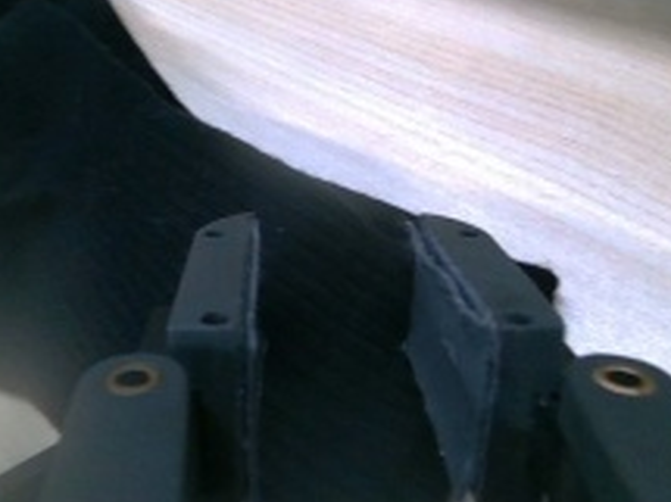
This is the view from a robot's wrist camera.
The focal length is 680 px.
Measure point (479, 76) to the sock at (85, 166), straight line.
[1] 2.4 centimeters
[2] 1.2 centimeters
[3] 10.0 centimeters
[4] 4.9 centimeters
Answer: 3
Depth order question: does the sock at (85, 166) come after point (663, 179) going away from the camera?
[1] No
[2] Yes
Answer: 2
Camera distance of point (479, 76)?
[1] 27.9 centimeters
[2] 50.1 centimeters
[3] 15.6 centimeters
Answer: 3
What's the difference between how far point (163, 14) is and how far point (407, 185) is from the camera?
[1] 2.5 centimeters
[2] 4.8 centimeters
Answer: 2
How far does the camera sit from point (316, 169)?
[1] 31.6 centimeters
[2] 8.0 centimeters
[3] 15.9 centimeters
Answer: 3
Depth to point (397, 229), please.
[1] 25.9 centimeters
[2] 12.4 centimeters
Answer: 2
